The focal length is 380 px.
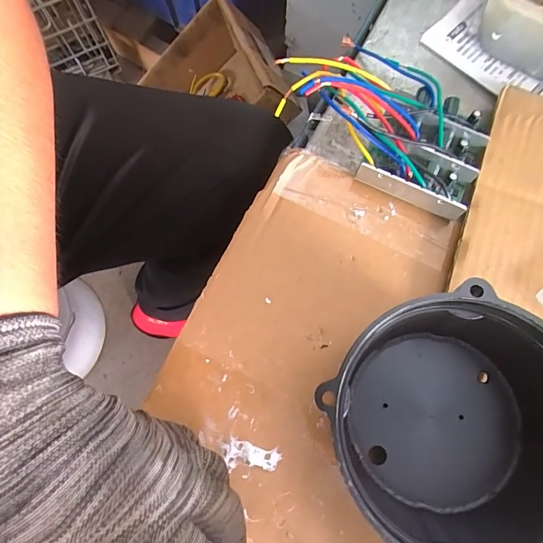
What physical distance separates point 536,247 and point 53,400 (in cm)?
32.0

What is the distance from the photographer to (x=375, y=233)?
0.294 metres

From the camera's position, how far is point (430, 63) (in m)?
0.337

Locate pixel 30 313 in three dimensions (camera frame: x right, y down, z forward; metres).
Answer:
(-0.119, 0.021, 0.189)

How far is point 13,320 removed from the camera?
0.181m

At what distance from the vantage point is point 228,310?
27.6 centimetres

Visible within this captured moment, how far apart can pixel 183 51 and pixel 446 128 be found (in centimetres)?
55.7

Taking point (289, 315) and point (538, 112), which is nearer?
point (289, 315)

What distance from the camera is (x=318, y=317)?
27.7 cm

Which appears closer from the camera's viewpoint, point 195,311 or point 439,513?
point 439,513

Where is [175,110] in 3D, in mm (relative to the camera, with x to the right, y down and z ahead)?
(-97, -164, 390)

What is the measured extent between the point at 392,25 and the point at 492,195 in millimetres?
189

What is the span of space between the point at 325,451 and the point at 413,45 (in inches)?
13.94

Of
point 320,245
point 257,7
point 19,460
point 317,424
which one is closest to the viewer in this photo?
point 19,460

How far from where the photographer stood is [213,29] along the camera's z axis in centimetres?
65.0

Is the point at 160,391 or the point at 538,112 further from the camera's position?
the point at 538,112

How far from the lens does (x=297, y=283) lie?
28.4cm

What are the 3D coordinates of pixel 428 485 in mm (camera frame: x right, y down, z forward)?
(95, 129, 231)

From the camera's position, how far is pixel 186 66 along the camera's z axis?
2.277ft

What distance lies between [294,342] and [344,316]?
0.040 metres

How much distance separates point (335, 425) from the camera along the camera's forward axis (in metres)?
0.190

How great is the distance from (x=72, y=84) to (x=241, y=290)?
0.911 ft

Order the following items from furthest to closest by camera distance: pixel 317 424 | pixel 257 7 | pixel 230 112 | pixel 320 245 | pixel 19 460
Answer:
pixel 257 7 → pixel 230 112 → pixel 320 245 → pixel 317 424 → pixel 19 460
